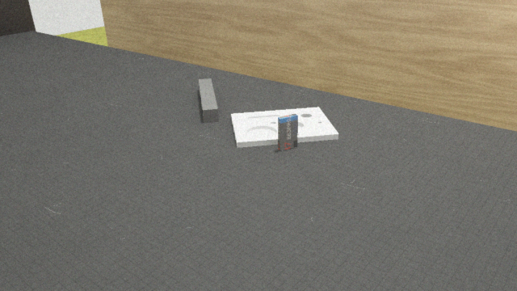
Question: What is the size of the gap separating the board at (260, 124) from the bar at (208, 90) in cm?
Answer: 2

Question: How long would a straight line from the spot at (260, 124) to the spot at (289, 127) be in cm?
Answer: 9

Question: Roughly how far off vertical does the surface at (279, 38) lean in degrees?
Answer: 0

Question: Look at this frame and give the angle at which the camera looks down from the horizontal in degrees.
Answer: 25

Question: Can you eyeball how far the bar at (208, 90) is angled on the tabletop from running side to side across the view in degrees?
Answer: 81

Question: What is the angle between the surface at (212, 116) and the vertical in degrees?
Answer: 0

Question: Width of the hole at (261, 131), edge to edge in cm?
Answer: 5

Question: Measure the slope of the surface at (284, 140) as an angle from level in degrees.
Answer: 90

